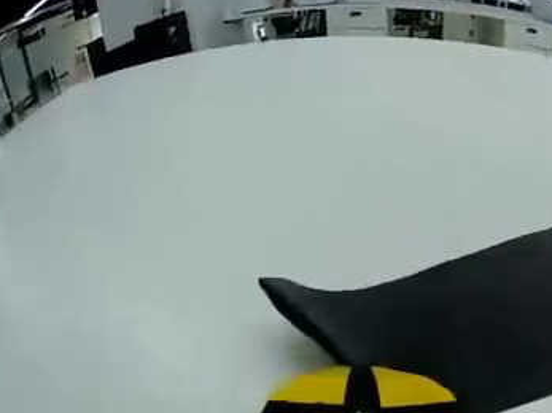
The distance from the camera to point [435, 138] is 0.327 meters.
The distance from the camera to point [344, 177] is 0.296 meters.
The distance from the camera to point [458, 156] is 0.293 meters.
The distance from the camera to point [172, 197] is 0.323 meters.
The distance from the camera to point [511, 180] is 0.251 meters.
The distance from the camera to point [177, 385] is 0.169 meters.
